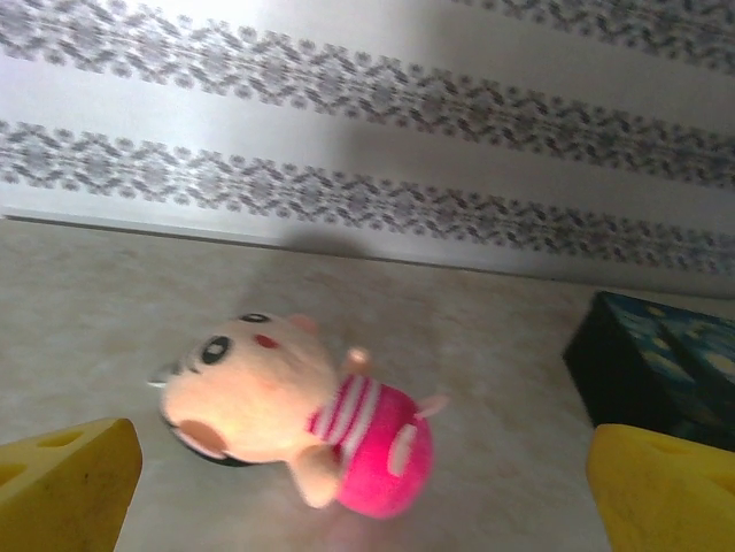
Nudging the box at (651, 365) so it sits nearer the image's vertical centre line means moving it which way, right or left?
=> Left
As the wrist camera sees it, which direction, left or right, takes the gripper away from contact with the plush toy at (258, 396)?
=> Right
